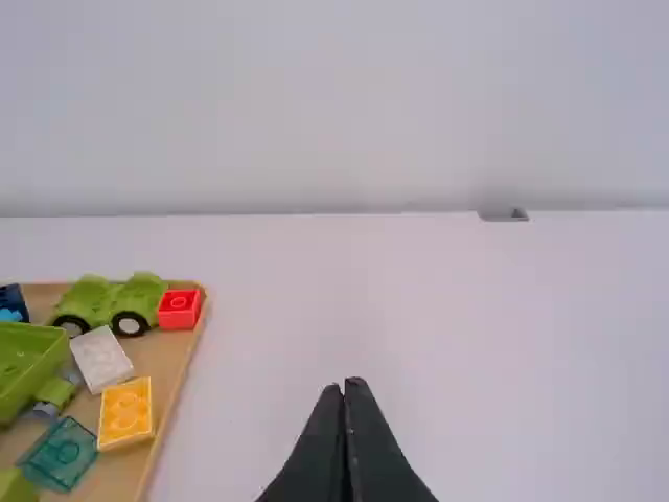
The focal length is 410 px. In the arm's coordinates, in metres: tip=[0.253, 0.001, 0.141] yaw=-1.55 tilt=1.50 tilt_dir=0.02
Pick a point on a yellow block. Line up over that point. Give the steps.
Yellow block: pixel (125, 413)
Where the gripper would land: below the picture
Gap right in the picture ≈ -0.148 m
Gap up in the picture ≈ 0.115 m
Picture right, in the arm's axes = (cos(yaw), sin(yaw)) = (cos(-1.55), sin(-1.55)) = (0.021, -1.000)
Picture up, in the arm's axes = (-sin(yaw), cos(yaw)) = (1.000, 0.021)
Move = gap right × picture right + gap up × picture up = -0.148 × (0.021, -1.000) + 0.115 × (1.000, 0.021) = (0.112, 0.150) m
Target = tip + move = (0.253, 0.001) + (0.112, 0.150) = (0.365, 0.151) m
Distance to move = √(0.112² + 0.150²) = 0.187 m
Lined up to begin with (within 0.02 m)? 0.187 ≥ 0.02, so no
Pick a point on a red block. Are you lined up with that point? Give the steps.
Red block: pixel (179, 307)
Where the gripper would land: below the picture
Gap right in the picture ≈ -0.148 m
Gap up in the picture ≈ 0.225 m
Picture right, in the arm's axes = (cos(yaw), sin(yaw)) = (cos(-1.55), sin(-1.55)) = (0.021, -1.000)
Picture up, in the arm's axes = (-sin(yaw), cos(yaw)) = (1.000, 0.021)
Move = gap right × picture right + gap up × picture up = -0.148 × (0.021, -1.000) + 0.225 × (1.000, 0.021) = (0.222, 0.153) m
Target = tip + move = (0.253, 0.001) + (0.222, 0.153) = (0.475, 0.154) m
Distance to move = √(0.222² + 0.153²) = 0.270 m
Lined up (within 0.02 m)? 0.270 ≥ 0.02, so no
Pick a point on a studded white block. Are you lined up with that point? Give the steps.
Studded white block: pixel (104, 359)
Where the gripper would land: below the picture
Gap right in the picture ≈ -0.192 m
Gap up in the picture ≈ 0.172 m
Picture right, in the arm's axes = (cos(yaw), sin(yaw)) = (cos(-1.55), sin(-1.55)) = (0.021, -1.000)
Picture up, in the arm's axes = (-sin(yaw), cos(yaw)) = (1.000, 0.021)
Move = gap right × picture right + gap up × picture up = -0.192 × (0.021, -1.000) + 0.172 × (1.000, 0.021) = (0.168, 0.196) m
Target = tip + move = (0.253, 0.001) + (0.168, 0.196) = (0.421, 0.197) m
Distance to move = √(0.168² + 0.196²) = 0.258 m
Lined up (within 0.02 m)? 0.258 ≥ 0.02, so no
